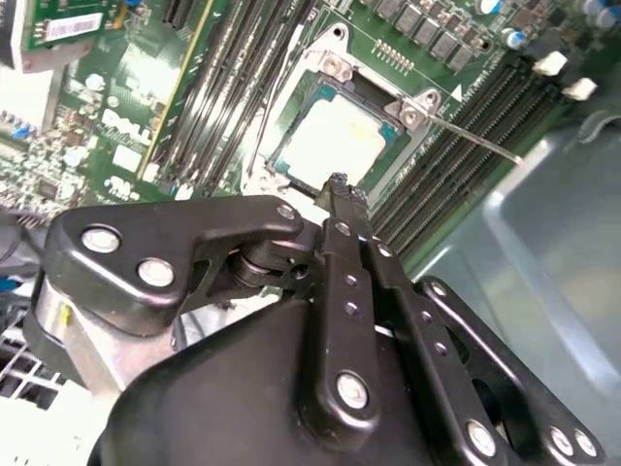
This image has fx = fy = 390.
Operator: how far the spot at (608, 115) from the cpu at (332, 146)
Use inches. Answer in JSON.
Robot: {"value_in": 5.0}
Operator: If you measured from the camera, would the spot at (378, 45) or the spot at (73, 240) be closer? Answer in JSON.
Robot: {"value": "spot at (73, 240)"}
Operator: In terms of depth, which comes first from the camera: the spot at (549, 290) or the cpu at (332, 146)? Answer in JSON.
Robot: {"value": "spot at (549, 290)"}
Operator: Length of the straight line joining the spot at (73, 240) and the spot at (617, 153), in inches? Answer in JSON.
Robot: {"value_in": 7.9}
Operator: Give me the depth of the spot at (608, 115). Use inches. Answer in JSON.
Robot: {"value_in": 6.8}
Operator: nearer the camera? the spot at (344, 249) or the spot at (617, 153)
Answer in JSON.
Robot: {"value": "spot at (344, 249)"}
